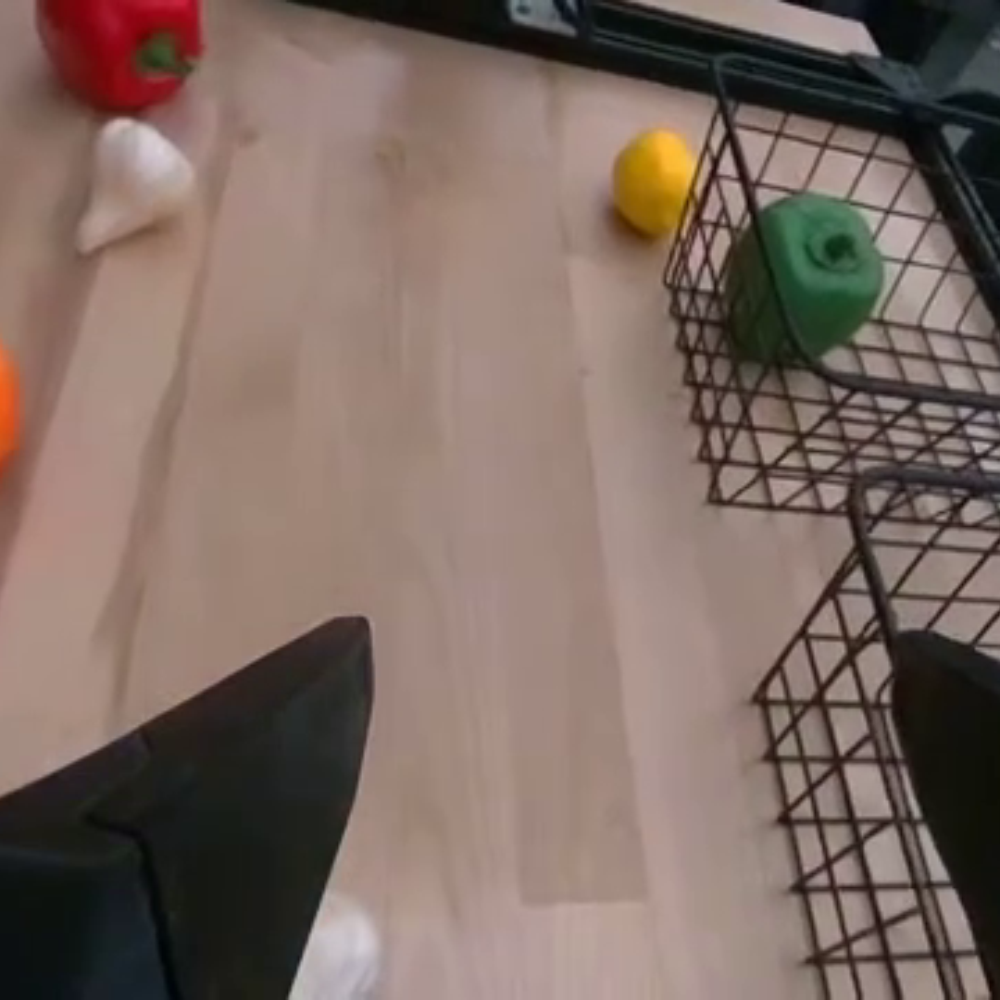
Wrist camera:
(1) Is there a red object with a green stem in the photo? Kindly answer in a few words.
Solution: Yes, there is.
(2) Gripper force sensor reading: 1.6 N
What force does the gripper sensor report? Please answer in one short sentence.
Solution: The gripper sensor reports a force of 1.6 N.
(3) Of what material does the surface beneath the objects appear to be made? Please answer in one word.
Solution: Wood
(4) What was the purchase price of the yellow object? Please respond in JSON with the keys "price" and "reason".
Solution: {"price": null, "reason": "The price cannot be determined from the photo."}
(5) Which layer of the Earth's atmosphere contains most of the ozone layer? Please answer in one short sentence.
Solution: Most of the ozone layer lies within the stratosphere.
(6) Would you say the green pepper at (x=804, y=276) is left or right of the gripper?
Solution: right
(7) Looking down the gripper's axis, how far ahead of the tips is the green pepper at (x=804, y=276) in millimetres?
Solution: 370 mm
